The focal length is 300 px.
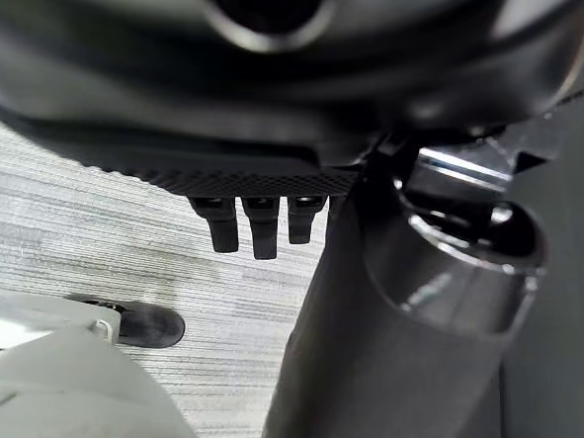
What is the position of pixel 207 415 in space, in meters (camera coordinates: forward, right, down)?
(0.508, -0.145, 0.336)

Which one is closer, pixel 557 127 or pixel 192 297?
pixel 557 127

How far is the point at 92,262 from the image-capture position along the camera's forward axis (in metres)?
0.451

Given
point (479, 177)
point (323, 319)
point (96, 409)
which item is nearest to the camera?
point (479, 177)

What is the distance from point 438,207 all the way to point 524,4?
33mm

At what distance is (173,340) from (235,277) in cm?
13.9

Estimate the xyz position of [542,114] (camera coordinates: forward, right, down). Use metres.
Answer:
(0.058, 0.049, -0.020)

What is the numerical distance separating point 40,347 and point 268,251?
0.133 metres

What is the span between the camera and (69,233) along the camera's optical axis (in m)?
0.444

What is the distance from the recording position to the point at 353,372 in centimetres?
6.8

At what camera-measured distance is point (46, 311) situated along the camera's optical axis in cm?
33.0

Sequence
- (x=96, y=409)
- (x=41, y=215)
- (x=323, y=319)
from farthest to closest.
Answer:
(x=41, y=215) > (x=96, y=409) > (x=323, y=319)

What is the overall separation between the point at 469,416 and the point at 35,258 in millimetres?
536

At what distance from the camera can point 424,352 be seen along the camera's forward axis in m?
0.060

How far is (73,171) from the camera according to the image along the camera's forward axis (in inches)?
17.76

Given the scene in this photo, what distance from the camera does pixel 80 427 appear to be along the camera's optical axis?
9.3 cm

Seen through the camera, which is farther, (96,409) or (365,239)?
(96,409)

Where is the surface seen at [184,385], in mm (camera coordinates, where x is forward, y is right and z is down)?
(495, -178, 275)

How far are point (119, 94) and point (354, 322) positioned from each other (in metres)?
0.064

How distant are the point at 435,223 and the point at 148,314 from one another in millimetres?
508

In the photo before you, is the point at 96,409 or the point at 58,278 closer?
the point at 96,409

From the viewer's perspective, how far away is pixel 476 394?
66 mm

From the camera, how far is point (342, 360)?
0.230ft
